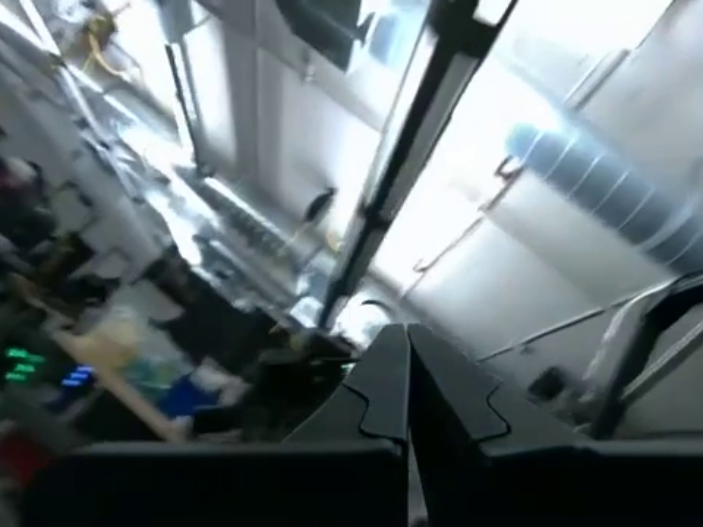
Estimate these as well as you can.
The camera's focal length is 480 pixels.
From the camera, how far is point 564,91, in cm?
The depth is 188.3cm.
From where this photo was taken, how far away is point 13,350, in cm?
About 423.8cm.
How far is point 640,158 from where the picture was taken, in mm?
It's about 2021mm away.
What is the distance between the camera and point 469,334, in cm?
Point 469,334 sits about 391.2cm away.
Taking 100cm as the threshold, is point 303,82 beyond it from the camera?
yes
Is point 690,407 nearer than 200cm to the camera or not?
no
